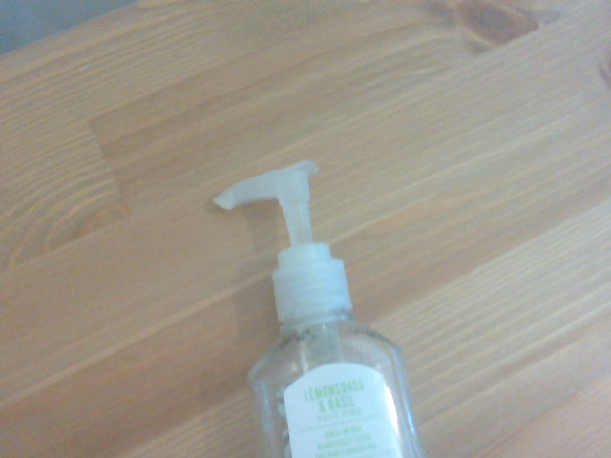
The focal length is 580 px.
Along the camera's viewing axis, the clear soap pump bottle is 18.7 cm out.
